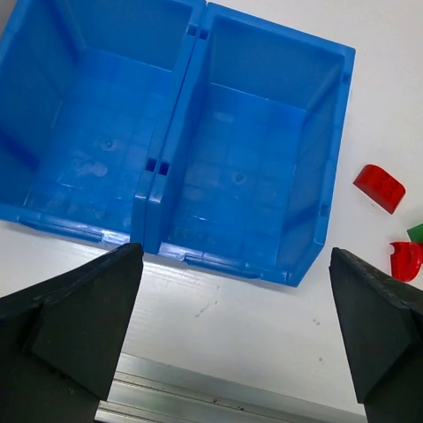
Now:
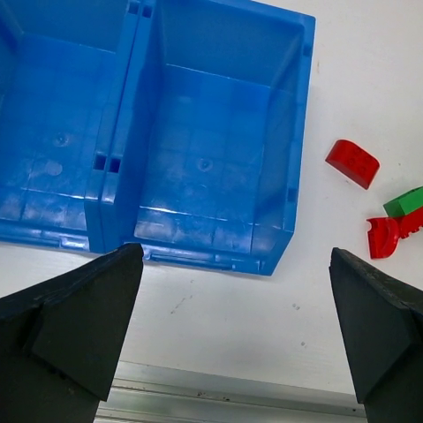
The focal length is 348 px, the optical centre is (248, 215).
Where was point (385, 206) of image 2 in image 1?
[409, 231]
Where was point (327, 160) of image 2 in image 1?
[354, 183]
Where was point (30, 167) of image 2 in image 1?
[79, 167]
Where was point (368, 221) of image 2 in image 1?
[392, 244]
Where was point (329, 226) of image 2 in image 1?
[353, 246]
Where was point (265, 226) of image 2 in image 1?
[293, 240]
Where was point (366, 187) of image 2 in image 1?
[391, 212]
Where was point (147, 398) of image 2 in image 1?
[165, 399]
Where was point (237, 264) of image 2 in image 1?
[264, 273]
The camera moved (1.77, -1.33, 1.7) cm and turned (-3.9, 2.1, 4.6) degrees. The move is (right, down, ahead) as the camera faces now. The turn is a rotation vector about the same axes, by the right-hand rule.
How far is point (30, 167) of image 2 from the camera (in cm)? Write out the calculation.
Same point in image 1: (79, 167)
Lens distortion: small
Corrected for the turn = (79, 167) rotated by (3.9, -2.1, -4.6) degrees = (57, 156)
Disparity in x = 57 - 30 = 27 px
Pixels from centre = 57 - 248 = -191 px
Depth = (focal length × move right - pixels from centre × move ahead) / disparity = (348 × 1.77 - (-191) × 1.7) / 27 = (615.96 - (-324.7)) / 27 = 940.66 / 27 = 34.8 cm
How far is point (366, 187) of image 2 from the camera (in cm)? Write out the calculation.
Same point in image 1: (391, 212)
Lens distortion: small
Corrected for the turn = (391, 212) rotated by (3.9, -2.1, -4.6) degrees = (375, 178)
Disparity in x = 375 - 366 = 9 px, too small to triangulate
Depth by eye ≈ 42.0 cm
